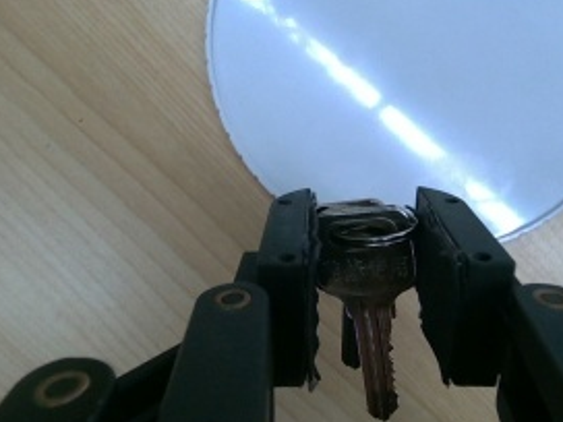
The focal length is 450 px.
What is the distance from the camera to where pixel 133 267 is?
0.198 meters

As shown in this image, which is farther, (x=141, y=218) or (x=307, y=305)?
(x=141, y=218)

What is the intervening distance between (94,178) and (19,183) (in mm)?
34

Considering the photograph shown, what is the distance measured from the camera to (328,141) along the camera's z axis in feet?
0.567

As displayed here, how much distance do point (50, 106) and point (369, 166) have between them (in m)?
0.139

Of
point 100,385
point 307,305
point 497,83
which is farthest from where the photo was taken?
point 497,83

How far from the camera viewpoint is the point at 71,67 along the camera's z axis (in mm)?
201

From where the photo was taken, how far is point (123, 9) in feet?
0.644

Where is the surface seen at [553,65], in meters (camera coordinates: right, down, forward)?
(0.105, -0.057, 0.162)

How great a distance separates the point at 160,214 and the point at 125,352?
6.1 centimetres

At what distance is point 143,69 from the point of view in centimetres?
19.6

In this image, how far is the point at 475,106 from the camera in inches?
6.54

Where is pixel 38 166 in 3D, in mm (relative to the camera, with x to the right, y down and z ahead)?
(-104, -19, 204)

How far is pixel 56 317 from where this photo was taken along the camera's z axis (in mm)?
204

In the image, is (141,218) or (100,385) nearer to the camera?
(100,385)

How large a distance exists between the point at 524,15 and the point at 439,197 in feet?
0.375

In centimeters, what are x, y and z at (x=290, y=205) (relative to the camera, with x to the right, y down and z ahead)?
(0.2, -0.1, 10.1)

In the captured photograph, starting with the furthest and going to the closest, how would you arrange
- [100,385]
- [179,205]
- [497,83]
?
1. [179,205]
2. [497,83]
3. [100,385]

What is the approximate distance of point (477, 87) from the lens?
0.546 feet

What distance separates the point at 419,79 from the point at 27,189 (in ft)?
0.562

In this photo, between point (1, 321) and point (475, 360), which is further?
point (1, 321)

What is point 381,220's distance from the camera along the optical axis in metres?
0.101

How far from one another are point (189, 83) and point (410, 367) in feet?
0.490
